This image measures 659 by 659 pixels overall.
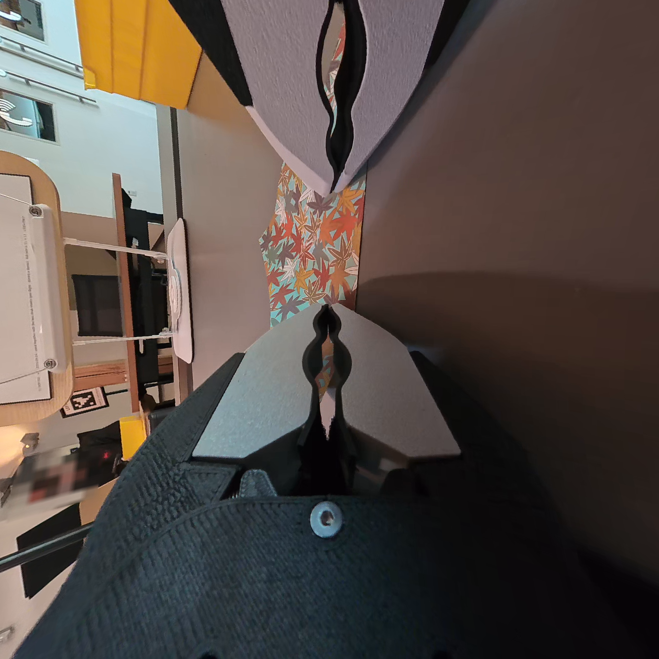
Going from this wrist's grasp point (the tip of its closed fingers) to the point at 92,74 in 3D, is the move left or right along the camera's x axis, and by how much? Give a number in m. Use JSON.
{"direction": "left", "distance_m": 0.254}

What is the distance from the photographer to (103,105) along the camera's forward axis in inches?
142.26

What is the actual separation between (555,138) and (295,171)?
0.09 meters

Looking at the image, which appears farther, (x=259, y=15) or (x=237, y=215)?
(x=237, y=215)

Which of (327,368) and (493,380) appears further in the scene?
(327,368)

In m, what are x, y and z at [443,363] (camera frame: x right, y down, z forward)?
(0.042, 0.012, 0.102)

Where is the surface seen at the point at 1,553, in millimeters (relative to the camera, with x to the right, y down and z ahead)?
(-3643, 2485, 3068)

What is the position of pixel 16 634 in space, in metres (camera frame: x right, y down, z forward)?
(-3.722, 3.628, 3.286)

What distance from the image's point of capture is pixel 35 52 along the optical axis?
10.513 feet

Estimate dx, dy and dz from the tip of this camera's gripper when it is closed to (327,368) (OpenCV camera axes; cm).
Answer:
(0.0, 3.2, 1.1)

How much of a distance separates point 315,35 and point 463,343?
99 mm

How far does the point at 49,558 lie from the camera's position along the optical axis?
4.188ft

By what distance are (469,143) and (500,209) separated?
1.00 inches

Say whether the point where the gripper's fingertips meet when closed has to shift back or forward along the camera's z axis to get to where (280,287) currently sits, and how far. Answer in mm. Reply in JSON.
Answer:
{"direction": "forward", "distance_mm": 46}

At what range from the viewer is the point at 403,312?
0.12 meters

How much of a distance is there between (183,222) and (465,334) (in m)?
0.45

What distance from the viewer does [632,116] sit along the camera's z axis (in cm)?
6.2

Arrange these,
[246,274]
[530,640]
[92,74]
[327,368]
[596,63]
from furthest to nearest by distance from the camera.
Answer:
[92,74] > [246,274] > [327,368] > [596,63] > [530,640]

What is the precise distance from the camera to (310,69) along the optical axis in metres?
0.08

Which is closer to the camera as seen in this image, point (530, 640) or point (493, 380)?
point (530, 640)

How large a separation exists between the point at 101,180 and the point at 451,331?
507.5 cm

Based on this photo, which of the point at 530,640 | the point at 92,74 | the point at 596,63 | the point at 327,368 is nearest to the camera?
the point at 530,640

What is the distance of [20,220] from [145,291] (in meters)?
1.33

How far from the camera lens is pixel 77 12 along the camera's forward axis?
0.798 ft

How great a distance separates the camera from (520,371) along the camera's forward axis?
3.24 inches

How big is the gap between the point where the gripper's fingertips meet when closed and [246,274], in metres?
0.13

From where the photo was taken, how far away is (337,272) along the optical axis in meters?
0.14
